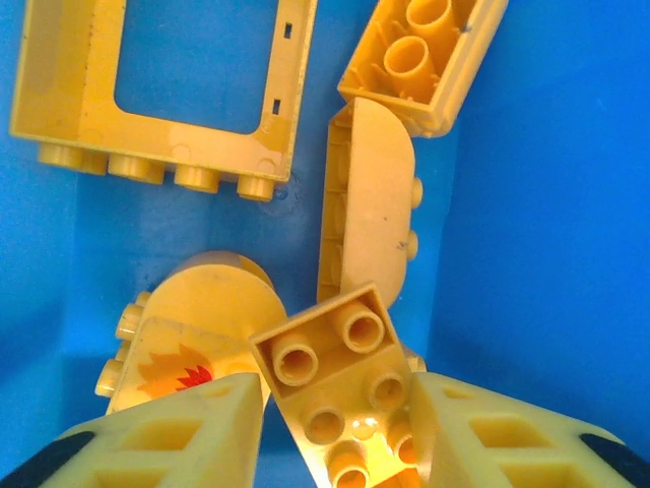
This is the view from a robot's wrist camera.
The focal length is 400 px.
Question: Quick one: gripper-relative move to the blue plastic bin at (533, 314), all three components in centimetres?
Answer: About 5.2cm right, 1.0cm up and 1.8cm forward.

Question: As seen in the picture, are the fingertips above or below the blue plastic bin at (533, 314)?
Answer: The fingertips appear below the blue plastic bin at (533, 314) in the picture.

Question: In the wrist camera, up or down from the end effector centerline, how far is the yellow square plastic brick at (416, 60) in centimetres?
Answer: Looks like 7.0cm up.

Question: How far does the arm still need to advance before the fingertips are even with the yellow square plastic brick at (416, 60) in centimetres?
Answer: 6.2cm more.

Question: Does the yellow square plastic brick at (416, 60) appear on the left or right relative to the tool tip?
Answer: I'd say right.

